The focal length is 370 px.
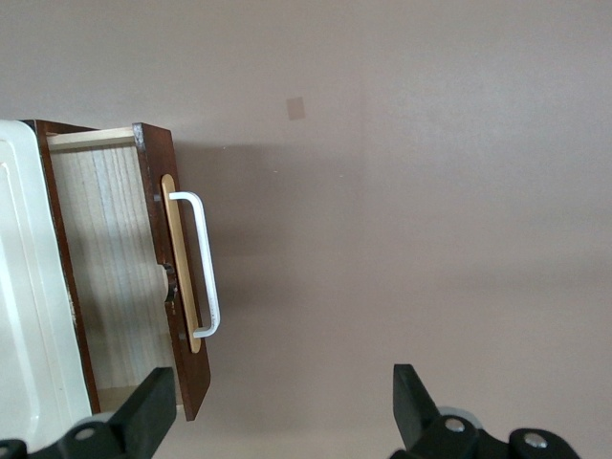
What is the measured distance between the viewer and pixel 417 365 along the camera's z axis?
59.5cm

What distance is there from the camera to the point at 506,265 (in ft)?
1.826

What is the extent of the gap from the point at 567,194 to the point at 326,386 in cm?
46.8

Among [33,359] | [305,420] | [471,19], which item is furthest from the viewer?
[305,420]

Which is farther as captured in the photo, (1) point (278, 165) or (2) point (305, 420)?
(2) point (305, 420)

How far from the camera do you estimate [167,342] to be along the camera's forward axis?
438mm

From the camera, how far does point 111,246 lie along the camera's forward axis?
1.369 feet

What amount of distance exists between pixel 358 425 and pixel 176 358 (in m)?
0.363

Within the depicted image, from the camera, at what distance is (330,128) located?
20.63 inches

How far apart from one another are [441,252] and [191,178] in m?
0.387

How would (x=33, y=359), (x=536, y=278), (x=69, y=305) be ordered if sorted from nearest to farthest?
(x=33, y=359), (x=69, y=305), (x=536, y=278)

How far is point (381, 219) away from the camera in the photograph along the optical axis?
548 millimetres

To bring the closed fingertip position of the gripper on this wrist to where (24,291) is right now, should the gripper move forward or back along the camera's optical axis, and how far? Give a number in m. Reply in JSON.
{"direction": "forward", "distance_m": 0.159}

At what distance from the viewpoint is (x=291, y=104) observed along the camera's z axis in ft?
1.702

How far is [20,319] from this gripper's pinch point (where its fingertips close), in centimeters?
28.2

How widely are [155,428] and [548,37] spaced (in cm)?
61.5

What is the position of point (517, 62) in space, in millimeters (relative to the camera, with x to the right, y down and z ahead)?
(282, -232, 498)

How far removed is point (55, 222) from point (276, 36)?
1.171 feet

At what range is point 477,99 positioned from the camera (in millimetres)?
509

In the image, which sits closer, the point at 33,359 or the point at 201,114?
the point at 33,359

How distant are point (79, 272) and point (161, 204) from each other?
0.127 metres

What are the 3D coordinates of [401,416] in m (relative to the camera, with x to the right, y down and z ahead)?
(0.034, 0.067, 0.136)

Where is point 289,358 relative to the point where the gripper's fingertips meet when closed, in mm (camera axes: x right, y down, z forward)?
(-19, 148, 436)

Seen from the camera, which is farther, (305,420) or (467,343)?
(305,420)

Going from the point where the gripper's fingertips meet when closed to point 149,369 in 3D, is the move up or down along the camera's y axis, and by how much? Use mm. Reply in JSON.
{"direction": "down", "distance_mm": 111}

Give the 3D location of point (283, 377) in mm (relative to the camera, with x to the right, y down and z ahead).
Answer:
(-41, 234, 607)

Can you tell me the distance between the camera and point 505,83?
1.652 ft
